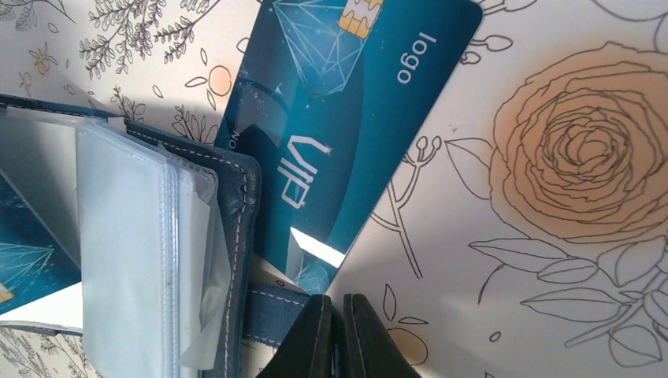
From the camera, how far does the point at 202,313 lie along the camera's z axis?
3.91 inches

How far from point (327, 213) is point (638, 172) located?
68mm

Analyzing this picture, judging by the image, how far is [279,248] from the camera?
0.338 feet

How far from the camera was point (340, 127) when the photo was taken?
3.44 inches

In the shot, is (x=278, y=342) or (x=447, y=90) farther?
(x=278, y=342)

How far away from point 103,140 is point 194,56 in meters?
0.04

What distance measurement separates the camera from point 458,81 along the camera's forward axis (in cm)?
7.4

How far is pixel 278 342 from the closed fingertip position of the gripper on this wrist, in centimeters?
2.7

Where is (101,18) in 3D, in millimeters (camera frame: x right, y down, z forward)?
(-83, -61, 118)

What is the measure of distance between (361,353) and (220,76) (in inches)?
3.35

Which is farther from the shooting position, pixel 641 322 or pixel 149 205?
pixel 149 205

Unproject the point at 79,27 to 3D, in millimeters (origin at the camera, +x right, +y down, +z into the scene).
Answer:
(-95, -61, 124)

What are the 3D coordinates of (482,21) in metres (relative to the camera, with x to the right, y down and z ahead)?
(0.031, -0.036, 0.070)

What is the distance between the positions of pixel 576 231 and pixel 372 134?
4.9cm

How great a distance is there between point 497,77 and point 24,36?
18.2 centimetres

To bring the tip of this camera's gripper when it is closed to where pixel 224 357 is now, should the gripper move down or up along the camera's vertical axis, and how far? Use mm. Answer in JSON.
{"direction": "down", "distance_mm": 18}

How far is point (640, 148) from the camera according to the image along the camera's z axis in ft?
0.21

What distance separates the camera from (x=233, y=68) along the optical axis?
99 millimetres

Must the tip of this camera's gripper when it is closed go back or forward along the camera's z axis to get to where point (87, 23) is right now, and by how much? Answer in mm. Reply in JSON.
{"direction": "forward", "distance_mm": 26}

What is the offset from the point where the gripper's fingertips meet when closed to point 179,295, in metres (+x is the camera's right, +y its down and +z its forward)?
(-0.047, -0.004, 0.001)

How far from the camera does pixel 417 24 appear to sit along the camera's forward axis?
0.07m

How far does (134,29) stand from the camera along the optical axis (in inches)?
4.43

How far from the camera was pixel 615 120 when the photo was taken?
2.51 inches

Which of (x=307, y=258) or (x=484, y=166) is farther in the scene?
(x=307, y=258)

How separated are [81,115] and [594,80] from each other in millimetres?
150

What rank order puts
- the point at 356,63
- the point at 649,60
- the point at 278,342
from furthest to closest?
the point at 278,342 → the point at 356,63 → the point at 649,60

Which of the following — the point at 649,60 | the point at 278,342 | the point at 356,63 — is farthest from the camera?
the point at 278,342
